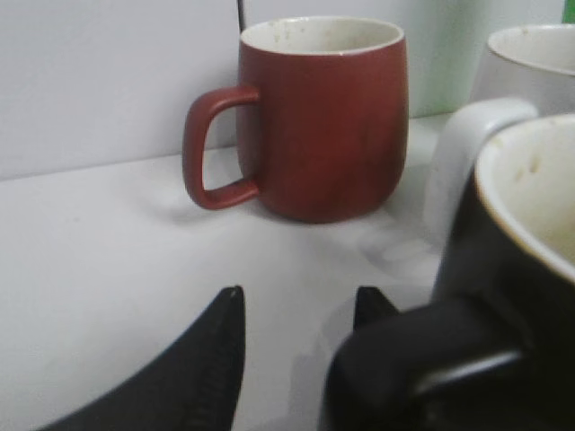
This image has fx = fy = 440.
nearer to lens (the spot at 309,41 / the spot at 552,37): spot at 552,37
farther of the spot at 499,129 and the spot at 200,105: spot at 200,105
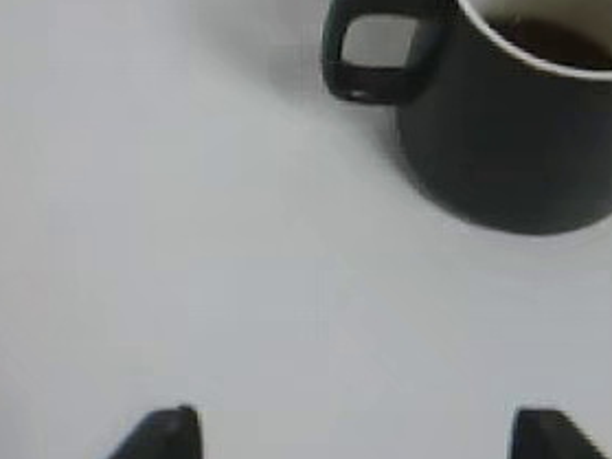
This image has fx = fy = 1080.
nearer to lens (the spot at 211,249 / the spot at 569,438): spot at 569,438
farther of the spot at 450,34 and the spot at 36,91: spot at 36,91
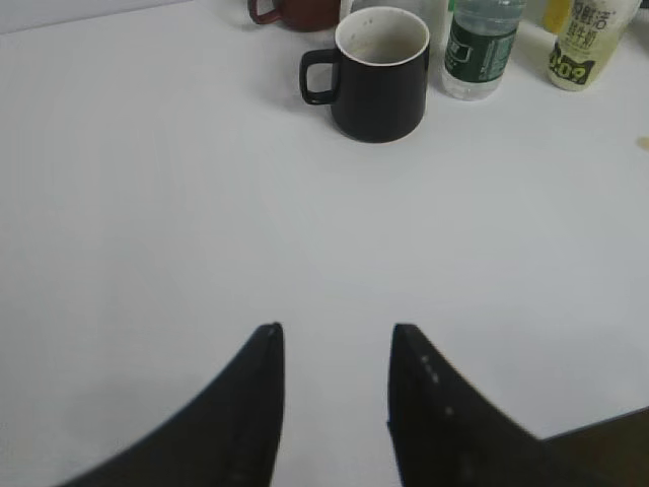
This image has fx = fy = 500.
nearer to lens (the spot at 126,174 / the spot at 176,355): spot at 176,355
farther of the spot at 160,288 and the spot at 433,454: spot at 160,288
